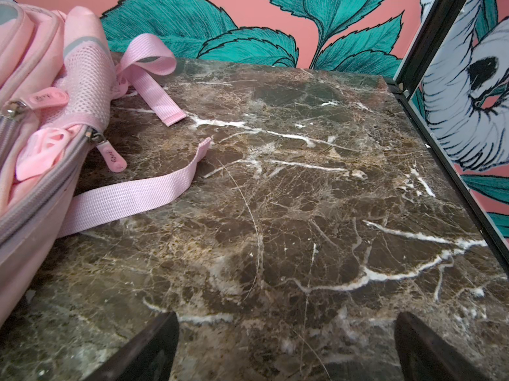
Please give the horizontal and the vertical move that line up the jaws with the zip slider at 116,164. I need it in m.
left by 0.147; up by 0.026
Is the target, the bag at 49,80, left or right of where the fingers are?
left
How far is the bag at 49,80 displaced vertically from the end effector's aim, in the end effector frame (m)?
up by 0.089
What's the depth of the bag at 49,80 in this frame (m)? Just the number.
0.190
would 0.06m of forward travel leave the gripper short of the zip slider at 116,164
Yes
